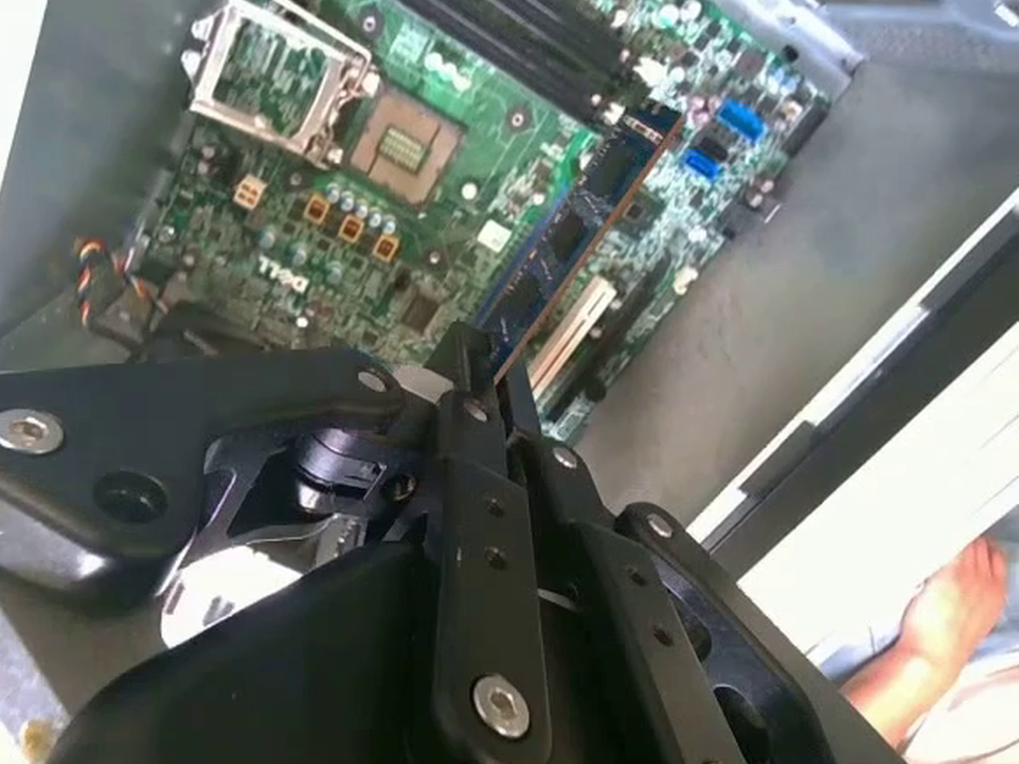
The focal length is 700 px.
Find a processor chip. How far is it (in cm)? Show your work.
Pixel: (404, 150)
Endpoints: (381, 184), (427, 108)
Size in the image = sqrt((427 - 381)**2 + (184 - 108)**2) = 89 px
True size ~ 4.0 cm
Depth = focal length * true size / size in the image = 700 * 4.0 / 89 = 31.5 cm
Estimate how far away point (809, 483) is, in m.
0.223
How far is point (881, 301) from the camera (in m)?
0.241
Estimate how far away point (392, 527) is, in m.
0.107
